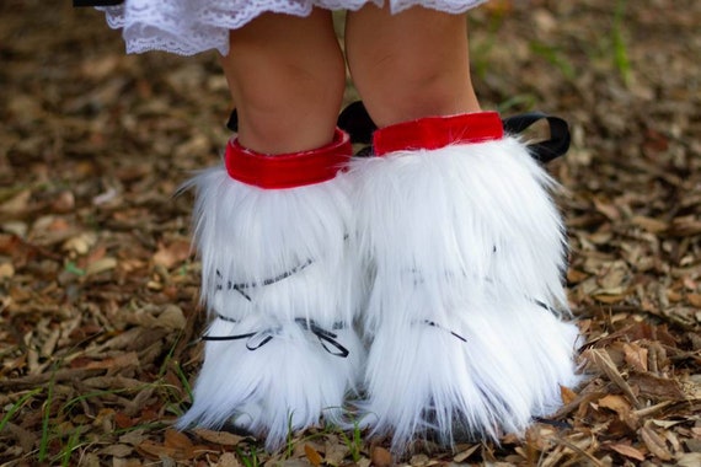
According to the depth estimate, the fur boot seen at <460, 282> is 95.7 cm from the camera.
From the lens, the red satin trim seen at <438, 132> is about 96.4 cm away.
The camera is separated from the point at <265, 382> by 100.8 cm.
